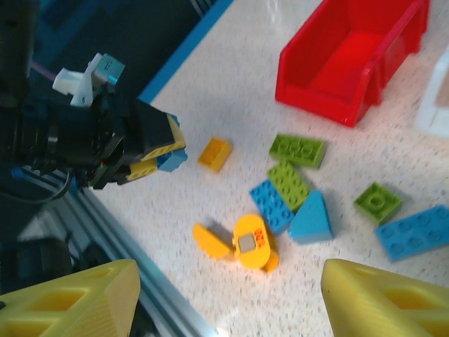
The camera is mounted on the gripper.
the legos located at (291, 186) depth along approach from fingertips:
216 millimetres
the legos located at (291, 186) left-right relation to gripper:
right
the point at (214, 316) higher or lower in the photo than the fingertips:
lower
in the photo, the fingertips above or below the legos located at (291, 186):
below
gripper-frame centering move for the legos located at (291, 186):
right by 76 millimetres and down by 88 millimetres
